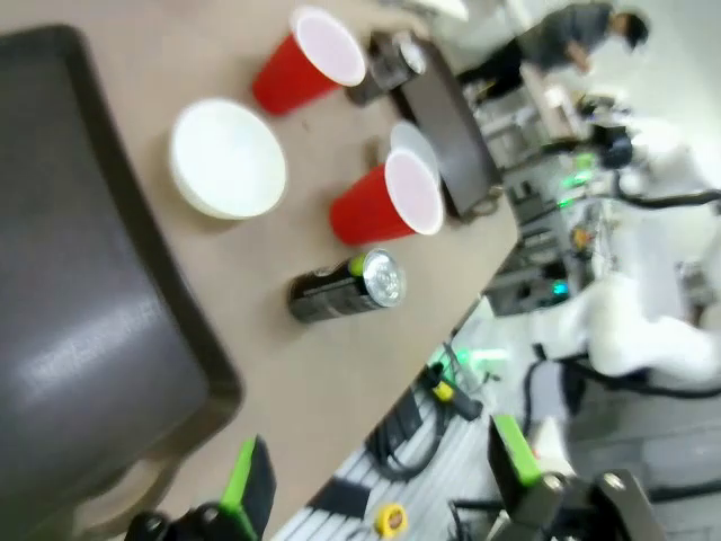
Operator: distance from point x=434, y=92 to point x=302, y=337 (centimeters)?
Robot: 53.0 cm.
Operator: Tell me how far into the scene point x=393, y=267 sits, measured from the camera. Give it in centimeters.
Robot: 33.0 cm.
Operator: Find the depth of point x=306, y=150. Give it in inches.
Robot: 17.8 in.
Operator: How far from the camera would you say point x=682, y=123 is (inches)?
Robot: 105.8 in.
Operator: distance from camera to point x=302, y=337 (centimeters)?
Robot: 40.2 cm.
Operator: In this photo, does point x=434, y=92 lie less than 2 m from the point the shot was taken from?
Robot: Yep.
